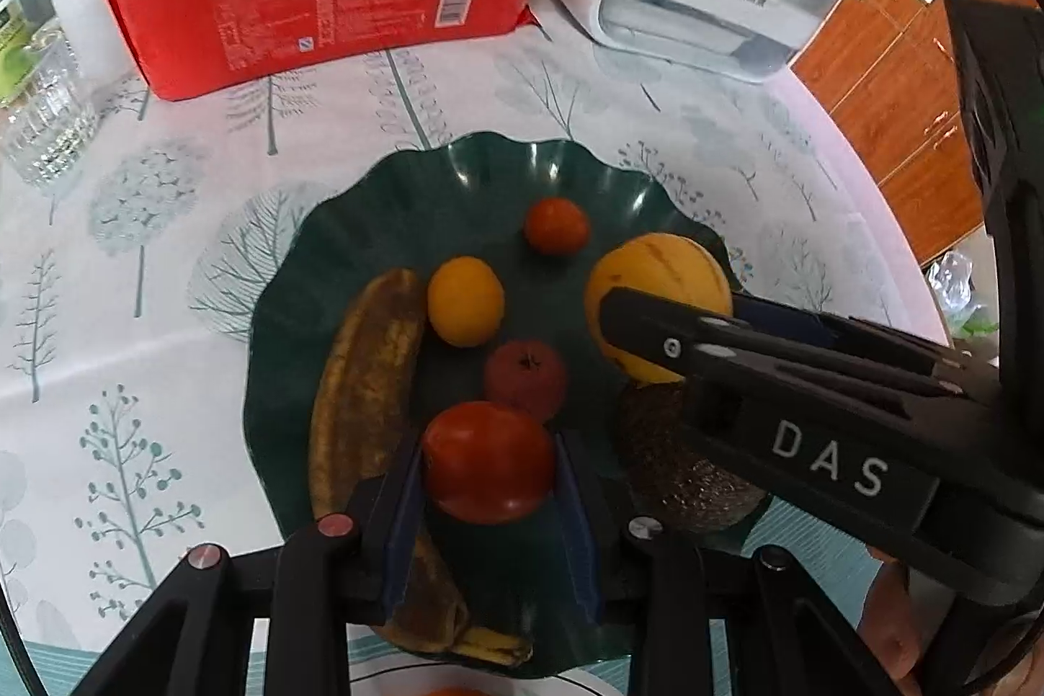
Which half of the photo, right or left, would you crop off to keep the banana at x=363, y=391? right
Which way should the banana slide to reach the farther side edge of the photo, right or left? right
